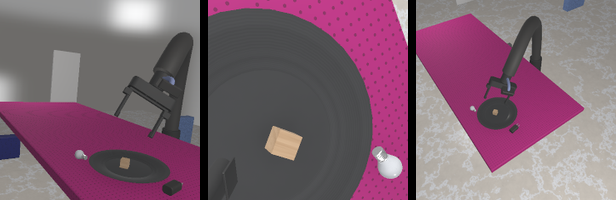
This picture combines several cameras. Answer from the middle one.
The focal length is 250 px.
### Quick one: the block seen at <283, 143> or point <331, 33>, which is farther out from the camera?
point <331, 33>

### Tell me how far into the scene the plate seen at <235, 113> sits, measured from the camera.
8.9 in

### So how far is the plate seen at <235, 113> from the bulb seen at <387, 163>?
7.0 in

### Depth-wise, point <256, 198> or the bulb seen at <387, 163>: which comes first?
point <256, 198>

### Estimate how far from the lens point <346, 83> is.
10.4 in

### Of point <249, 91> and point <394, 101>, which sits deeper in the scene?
point <394, 101>

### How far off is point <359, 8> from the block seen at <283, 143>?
6.5 in

